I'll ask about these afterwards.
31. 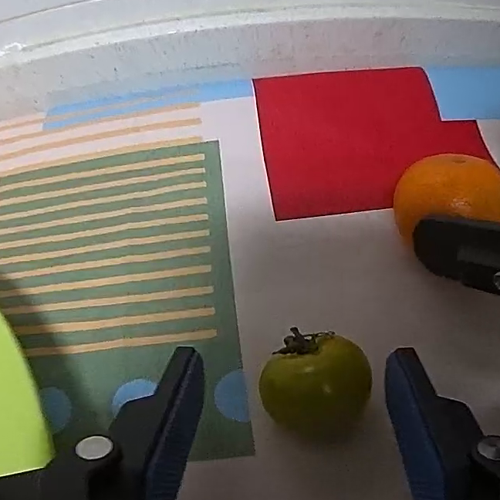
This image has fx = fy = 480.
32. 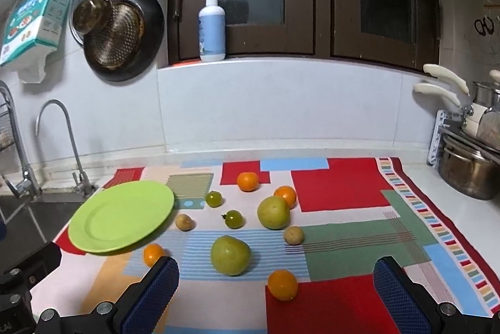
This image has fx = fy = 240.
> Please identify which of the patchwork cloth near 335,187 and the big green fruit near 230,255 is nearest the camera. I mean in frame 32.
big green fruit
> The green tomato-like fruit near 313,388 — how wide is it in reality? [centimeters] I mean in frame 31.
2.8
